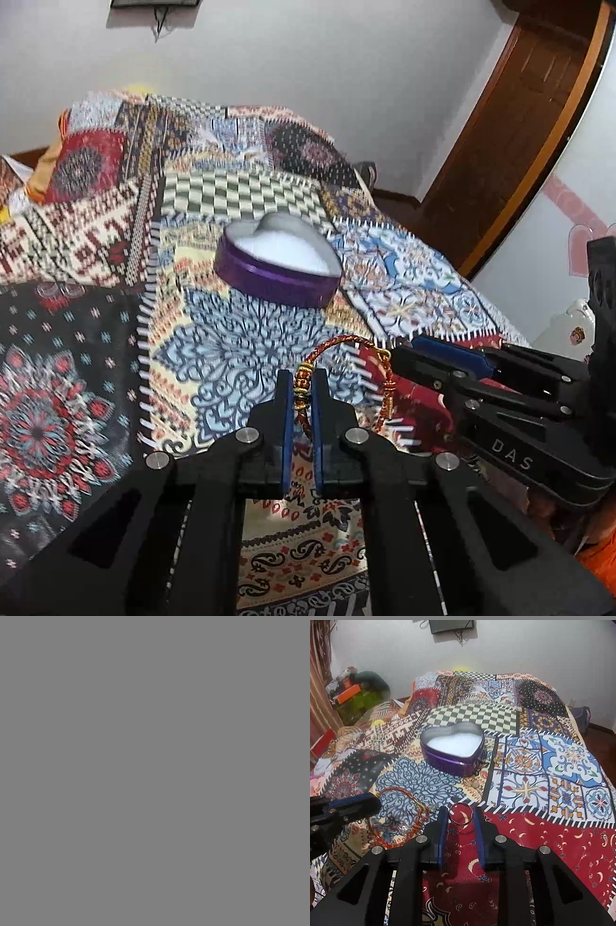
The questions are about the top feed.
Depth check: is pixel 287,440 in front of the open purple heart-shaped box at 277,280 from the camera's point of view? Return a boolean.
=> true
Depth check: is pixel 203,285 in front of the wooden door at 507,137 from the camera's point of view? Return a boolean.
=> true
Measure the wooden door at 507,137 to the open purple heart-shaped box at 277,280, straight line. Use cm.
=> Best guess: 205 centimetres.
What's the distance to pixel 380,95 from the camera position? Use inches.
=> I'd estimate 53 inches.
